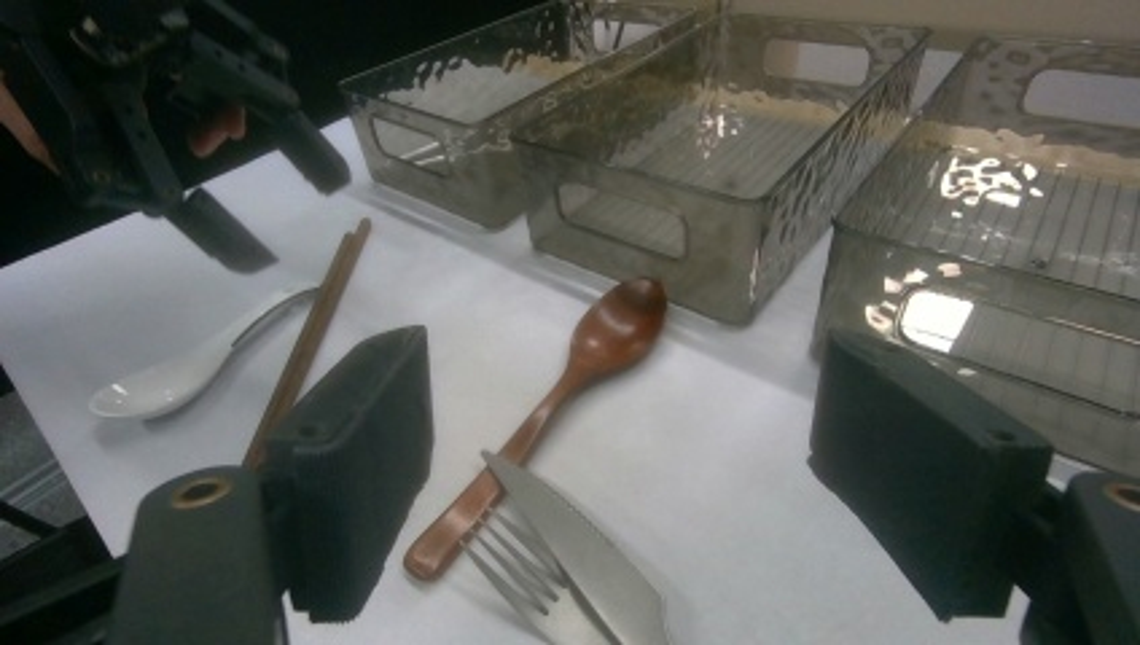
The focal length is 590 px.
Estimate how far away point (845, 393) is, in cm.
9.0
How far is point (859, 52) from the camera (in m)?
0.423
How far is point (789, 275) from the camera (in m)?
0.326
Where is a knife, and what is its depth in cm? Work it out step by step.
Position in the image: (622, 597)
Edge pixels: (560, 560), (598, 530)
Apparent size = √((598 − 560)² + (560 − 530)²) = 48 px
Actual size ≈ 1.7 cm
Depth = focal length × actual size ÷ apparent size = 590 × 1.7 ÷ 48 = 20.9 cm
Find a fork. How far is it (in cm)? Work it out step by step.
Position in the image: (520, 568)
Edge pixels: (518, 608), (560, 571)
Apparent size = √((560 − 518)² + (608 − 571)²) = 56 px
Actual size ≈ 2.0 cm
Depth = focal length × actual size ÷ apparent size = 590 × 2.0 ÷ 56 = 21.1 cm
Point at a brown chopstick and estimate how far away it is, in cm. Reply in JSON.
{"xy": [294, 372], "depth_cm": 31.1}
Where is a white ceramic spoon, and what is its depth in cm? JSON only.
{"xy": [157, 391], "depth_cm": 31.6}
